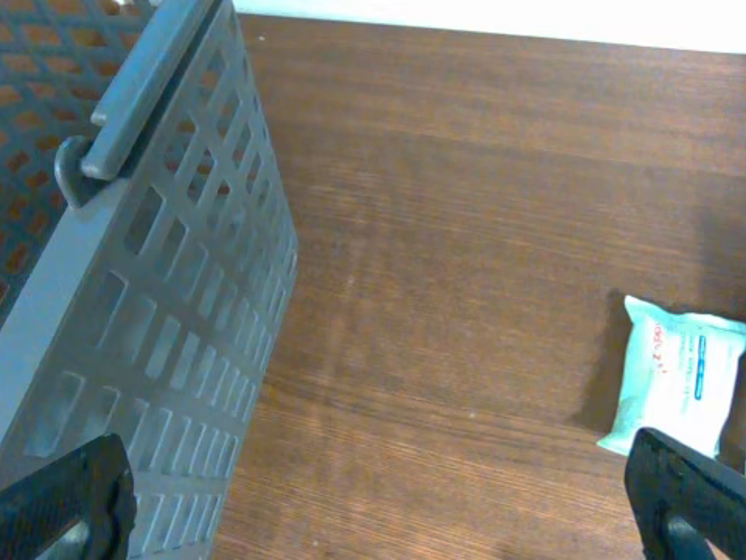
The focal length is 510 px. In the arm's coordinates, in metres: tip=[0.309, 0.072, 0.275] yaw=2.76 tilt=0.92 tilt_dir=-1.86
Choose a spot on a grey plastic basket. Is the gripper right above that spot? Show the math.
Grey plastic basket: at (129, 347)
Going straight down, the gripper lands at: (429, 511)
Offset right in the picture ≈ -0.107 m
Offset up in the picture ≈ 0.051 m
Picture right, in the arm's axes = (cos(yaw), sin(yaw)) = (cos(2.76), sin(2.76)) = (-0.928, 0.372)
Picture up, in the arm's axes = (-sin(yaw), cos(yaw)) = (-0.372, -0.928)
Move = offset right * picture right + offset up * picture up = -0.107 * (-0.928, 0.372) + 0.051 * (-0.372, -0.928) = (0.080, -0.087) m
Goal = tip + move = (0.309, 0.072) + (0.080, -0.087) = (0.389, -0.015) m
Length of the move = sqrt(0.080^2 + (-0.087)^2) = 0.118 m
Lined up (within 0.02 m)? 0.118 >= 0.02, so no
